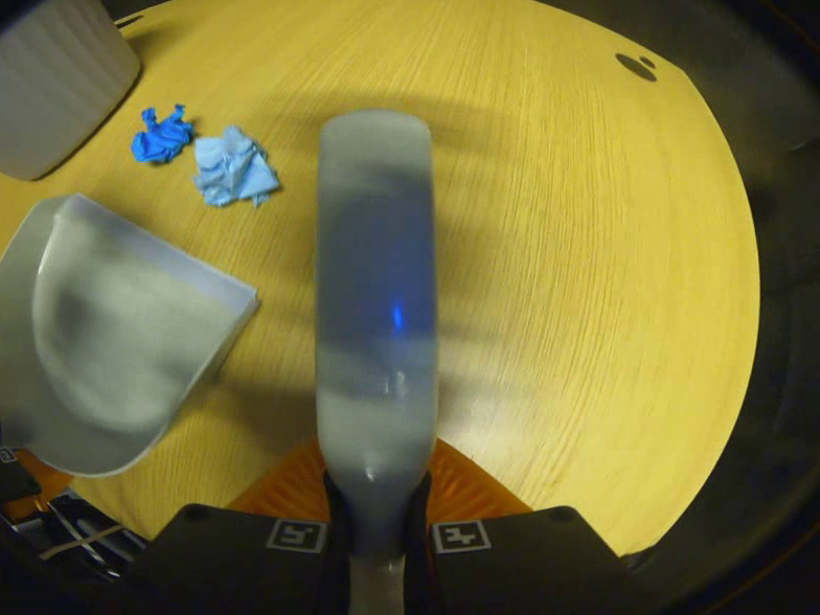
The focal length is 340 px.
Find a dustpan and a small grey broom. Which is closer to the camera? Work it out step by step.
Dustpan: at (104, 334), depth ≈ 17.4 cm
Small grey broom: at (374, 292), depth ≈ 8.6 cm
Comparison: 8.6 < 17.4
Closer to the camera: small grey broom
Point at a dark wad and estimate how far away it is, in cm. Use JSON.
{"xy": [160, 137], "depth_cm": 17.0}
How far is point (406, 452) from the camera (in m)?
0.088
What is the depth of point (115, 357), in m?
0.173
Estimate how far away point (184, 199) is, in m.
0.183
